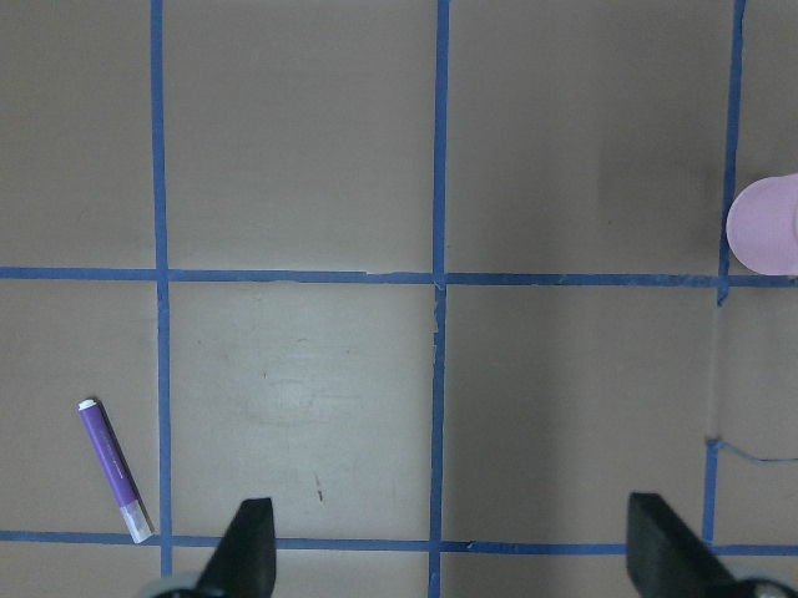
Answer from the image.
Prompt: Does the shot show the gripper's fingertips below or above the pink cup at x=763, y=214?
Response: below

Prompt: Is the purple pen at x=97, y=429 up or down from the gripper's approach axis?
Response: down

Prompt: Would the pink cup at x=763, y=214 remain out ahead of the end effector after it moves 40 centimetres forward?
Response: no

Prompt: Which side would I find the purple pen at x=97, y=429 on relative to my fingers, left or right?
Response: left

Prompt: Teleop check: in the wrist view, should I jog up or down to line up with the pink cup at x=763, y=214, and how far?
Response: up: 9.1 centimetres

